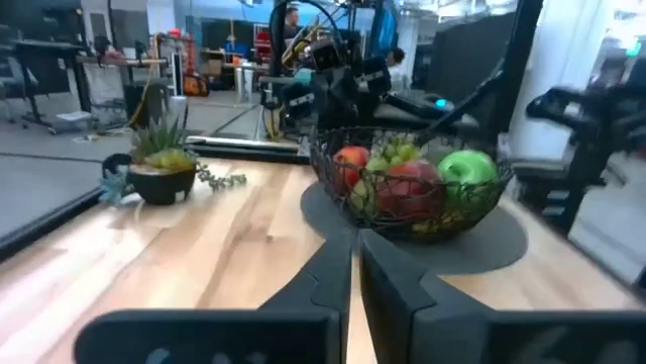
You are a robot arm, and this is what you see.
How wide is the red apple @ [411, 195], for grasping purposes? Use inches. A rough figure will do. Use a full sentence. The width across the red apple @ [411, 195] works out to 3 in.
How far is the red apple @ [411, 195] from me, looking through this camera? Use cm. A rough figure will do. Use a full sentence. From where the picture was taken, the red apple @ [411, 195] is about 43 cm away.
